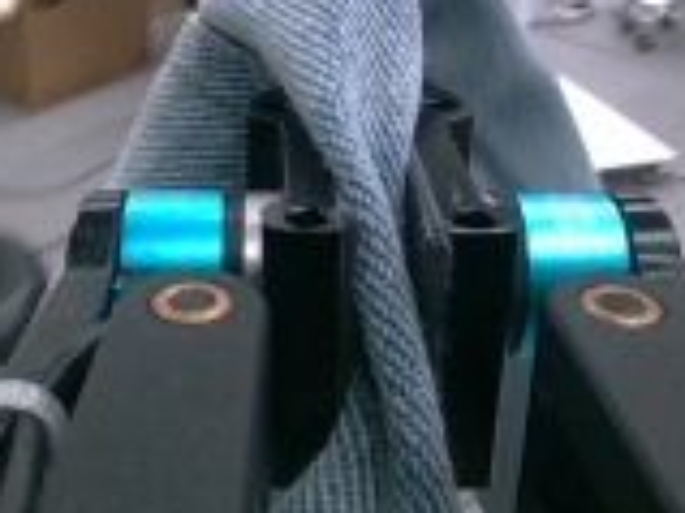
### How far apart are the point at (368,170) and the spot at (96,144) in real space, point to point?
245.8 cm

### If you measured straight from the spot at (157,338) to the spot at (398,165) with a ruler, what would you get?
3.9 cm

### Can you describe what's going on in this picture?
A black two-jawed gripper with bright blue cylindrical parts is holding a twisted piece of grey-blue ribbed fabric. Behind it, out of focus, are a grey floor, a brown box in the upper left and a flat white object on the right.

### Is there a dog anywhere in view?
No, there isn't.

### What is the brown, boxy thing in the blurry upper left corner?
It looks like a cardboard box.

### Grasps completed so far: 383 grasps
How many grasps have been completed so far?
383 grasps

